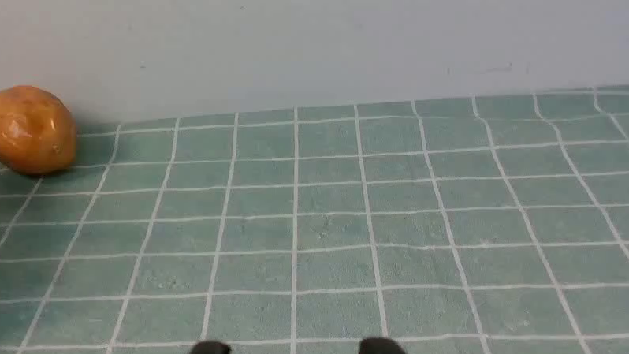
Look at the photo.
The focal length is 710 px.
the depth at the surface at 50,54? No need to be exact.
Roughly 55 cm from the viewpoint.

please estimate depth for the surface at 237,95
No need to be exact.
I'd estimate 57 cm.

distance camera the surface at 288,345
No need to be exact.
Estimated at 35 cm.

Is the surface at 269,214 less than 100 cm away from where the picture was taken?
Yes.

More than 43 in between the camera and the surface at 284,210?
No.

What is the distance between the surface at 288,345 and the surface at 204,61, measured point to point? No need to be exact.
Somewhere around 28 cm.

